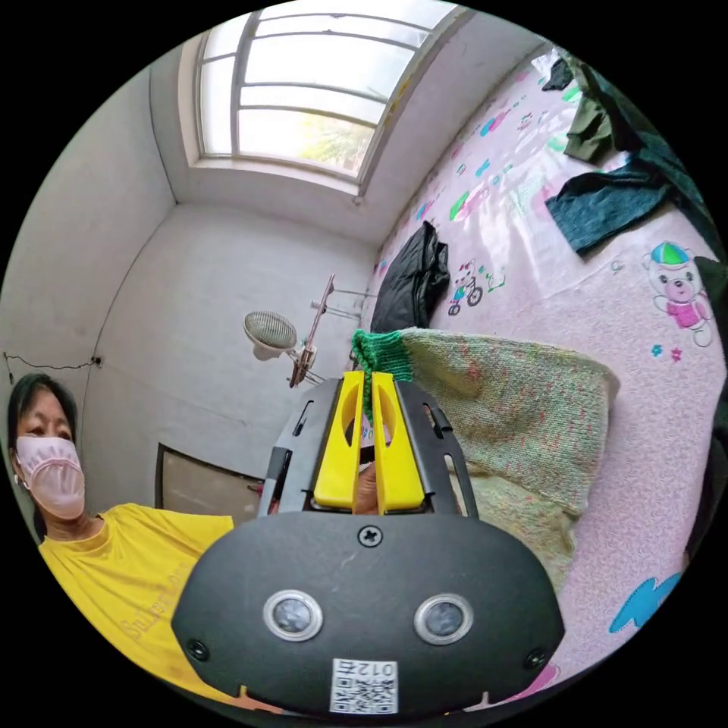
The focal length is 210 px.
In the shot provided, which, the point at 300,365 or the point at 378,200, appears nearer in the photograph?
the point at 300,365

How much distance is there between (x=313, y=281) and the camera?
1865mm

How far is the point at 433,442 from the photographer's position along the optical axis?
0.249ft

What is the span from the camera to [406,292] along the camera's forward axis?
69.2 centimetres

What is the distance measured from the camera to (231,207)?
1.678 m

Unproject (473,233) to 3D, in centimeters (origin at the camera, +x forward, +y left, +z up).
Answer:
(52.4, -34.8, 42.8)

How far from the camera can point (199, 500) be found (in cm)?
126.9

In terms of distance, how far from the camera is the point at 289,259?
5.993 ft

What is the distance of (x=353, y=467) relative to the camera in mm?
68

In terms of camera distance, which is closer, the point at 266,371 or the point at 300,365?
the point at 300,365

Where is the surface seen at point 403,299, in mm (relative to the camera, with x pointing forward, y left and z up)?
(690, -146, 247)

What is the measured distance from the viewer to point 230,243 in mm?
1662

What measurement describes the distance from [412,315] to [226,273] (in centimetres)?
188.0

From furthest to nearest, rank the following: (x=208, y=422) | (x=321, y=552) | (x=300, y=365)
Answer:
(x=208, y=422), (x=300, y=365), (x=321, y=552)

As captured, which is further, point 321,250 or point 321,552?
point 321,250

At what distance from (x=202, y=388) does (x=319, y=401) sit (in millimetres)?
1905

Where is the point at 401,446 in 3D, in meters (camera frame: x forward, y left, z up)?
(0.076, -0.015, -0.027)

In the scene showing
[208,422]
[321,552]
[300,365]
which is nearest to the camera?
[321,552]

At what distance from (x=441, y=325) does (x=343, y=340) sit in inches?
52.20

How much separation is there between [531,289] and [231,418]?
6.277 ft

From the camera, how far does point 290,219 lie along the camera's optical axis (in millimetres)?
1870

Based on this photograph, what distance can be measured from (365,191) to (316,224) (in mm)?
698

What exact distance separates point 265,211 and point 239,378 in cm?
178.9
